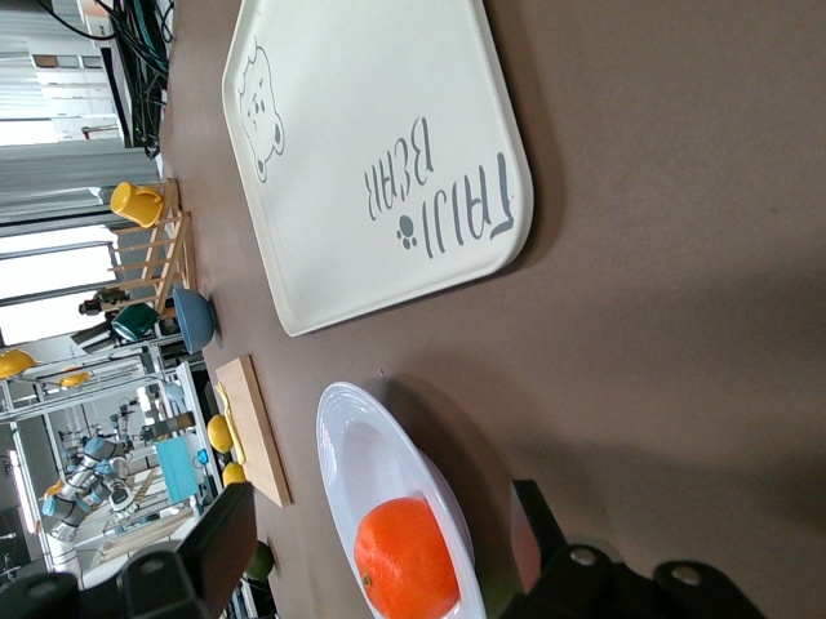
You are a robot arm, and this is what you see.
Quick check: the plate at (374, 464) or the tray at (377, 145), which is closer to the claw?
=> The tray is the nearer one.
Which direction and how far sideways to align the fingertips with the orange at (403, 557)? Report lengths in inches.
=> It's 0.2 in right.
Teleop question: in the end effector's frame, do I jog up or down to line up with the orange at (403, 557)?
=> The gripper should go down.
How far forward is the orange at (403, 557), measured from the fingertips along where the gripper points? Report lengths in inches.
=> Close to 4.6 in.
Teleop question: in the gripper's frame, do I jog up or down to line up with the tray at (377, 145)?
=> Move the gripper up.
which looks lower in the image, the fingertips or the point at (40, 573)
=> The point at (40, 573) is lower in the image.
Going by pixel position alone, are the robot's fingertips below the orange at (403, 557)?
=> No.
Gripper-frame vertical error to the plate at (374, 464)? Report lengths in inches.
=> It's 3.3 in down in the gripper's frame.
